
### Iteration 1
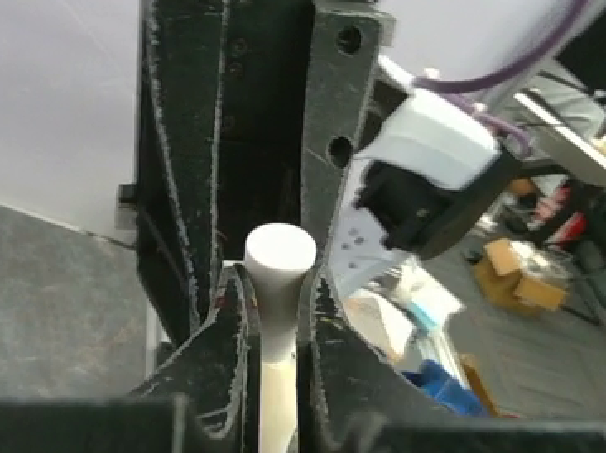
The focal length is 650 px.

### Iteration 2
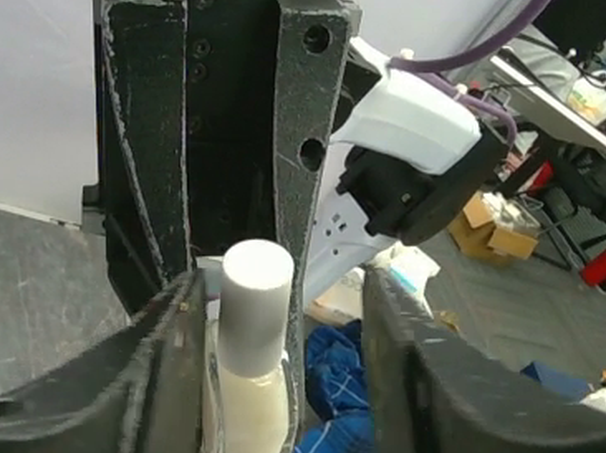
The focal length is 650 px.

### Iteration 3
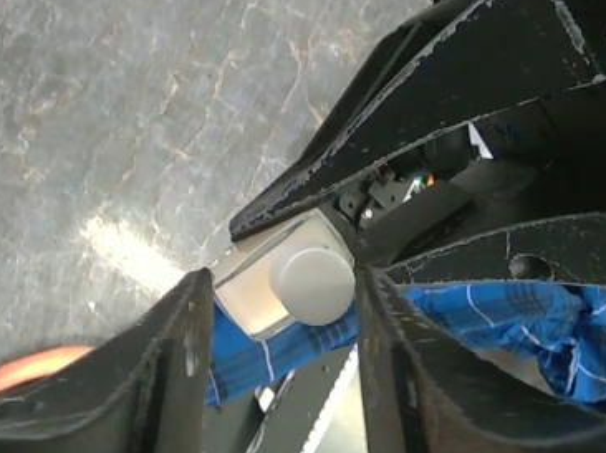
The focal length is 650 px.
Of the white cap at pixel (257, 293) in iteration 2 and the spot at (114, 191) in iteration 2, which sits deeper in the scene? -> Seen from the camera, of the white cap at pixel (257, 293) in iteration 2 and the spot at (114, 191) in iteration 2 the further one is the spot at (114, 191) in iteration 2.
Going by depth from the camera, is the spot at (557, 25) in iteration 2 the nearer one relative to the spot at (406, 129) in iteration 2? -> No.

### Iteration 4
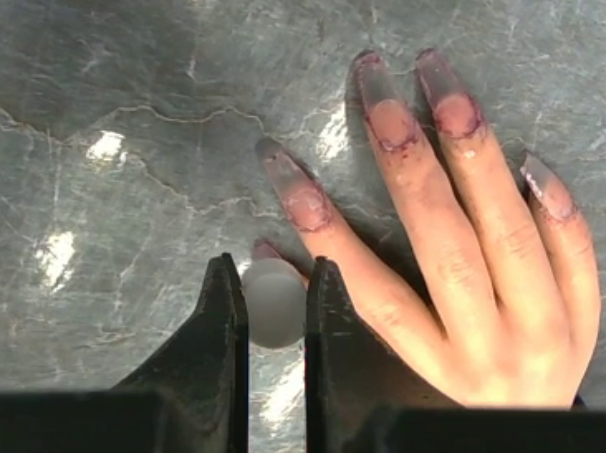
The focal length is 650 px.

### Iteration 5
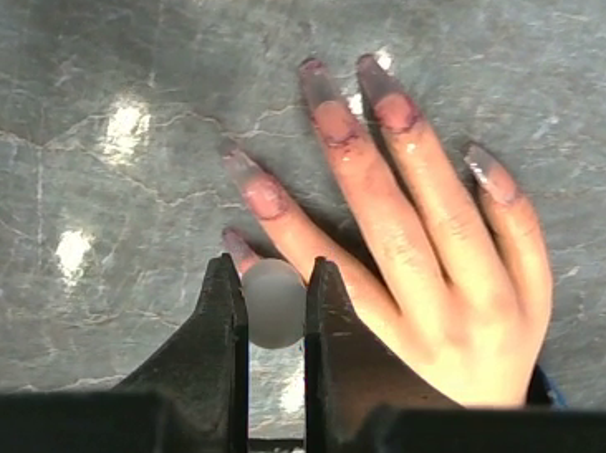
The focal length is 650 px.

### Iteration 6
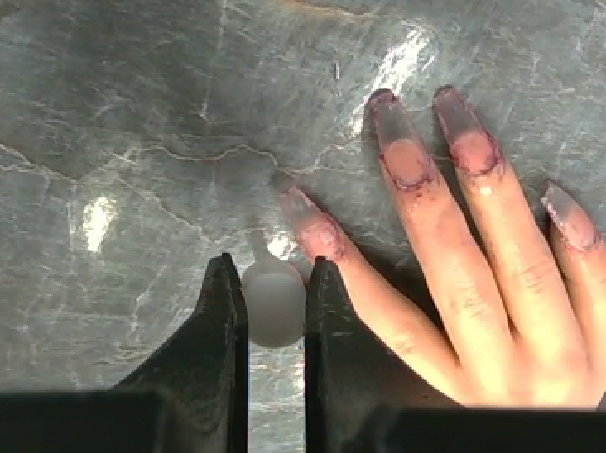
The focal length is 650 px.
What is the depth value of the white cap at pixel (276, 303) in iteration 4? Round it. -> The white cap at pixel (276, 303) in iteration 4 is at a depth of 13 centimetres.
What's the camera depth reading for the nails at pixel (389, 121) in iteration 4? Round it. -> In camera coordinates, the nails at pixel (389, 121) in iteration 4 has a depth of 16 centimetres.
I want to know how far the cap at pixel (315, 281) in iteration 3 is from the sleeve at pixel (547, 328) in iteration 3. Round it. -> Straight-line distance, the cap at pixel (315, 281) in iteration 3 to the sleeve at pixel (547, 328) in iteration 3: 66 centimetres.
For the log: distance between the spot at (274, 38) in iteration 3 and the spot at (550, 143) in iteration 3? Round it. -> The spot at (274, 38) in iteration 3 and the spot at (550, 143) in iteration 3 are 51 centimetres apart.
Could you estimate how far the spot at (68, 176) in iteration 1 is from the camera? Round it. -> The spot at (68, 176) in iteration 1 has a depth from the camera of 84 centimetres.
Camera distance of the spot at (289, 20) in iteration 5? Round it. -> From the lens, the spot at (289, 20) in iteration 5 is about 16 centimetres away.
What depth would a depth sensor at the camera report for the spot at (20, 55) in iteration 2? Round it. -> The z-distance from the camera to the spot at (20, 55) in iteration 2 is 70 centimetres.
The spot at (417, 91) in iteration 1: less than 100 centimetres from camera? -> Yes.
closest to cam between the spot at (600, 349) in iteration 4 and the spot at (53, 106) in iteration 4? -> Of the two, the spot at (600, 349) in iteration 4 and the spot at (53, 106) in iteration 4, the one nearest the camera is the spot at (53, 106) in iteration 4.
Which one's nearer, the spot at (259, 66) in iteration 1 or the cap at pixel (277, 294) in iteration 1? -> The spot at (259, 66) in iteration 1 and the cap at pixel (277, 294) in iteration 1 differ in depth, and the closer of them is the cap at pixel (277, 294) in iteration 1.
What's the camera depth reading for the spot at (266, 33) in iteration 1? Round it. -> The camera depth at the spot at (266, 33) in iteration 1 is 19 centimetres.
